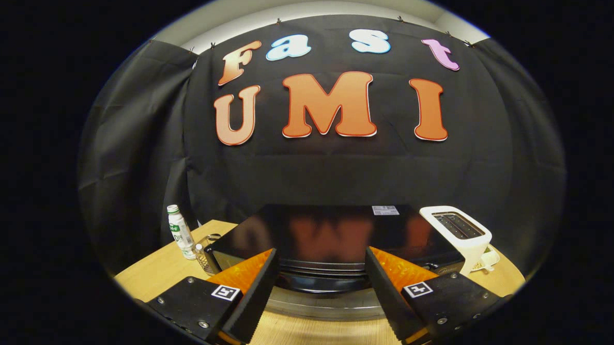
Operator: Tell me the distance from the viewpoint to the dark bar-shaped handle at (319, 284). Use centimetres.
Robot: roughly 12.2 centimetres
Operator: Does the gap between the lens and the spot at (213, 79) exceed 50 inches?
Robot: no
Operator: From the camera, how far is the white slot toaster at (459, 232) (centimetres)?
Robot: roughly 18.5 centimetres
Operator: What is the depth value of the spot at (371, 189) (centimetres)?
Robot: roughly 55.5 centimetres
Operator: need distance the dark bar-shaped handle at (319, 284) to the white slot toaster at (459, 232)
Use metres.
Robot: roughly 0.262 metres
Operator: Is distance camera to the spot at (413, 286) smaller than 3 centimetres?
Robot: no
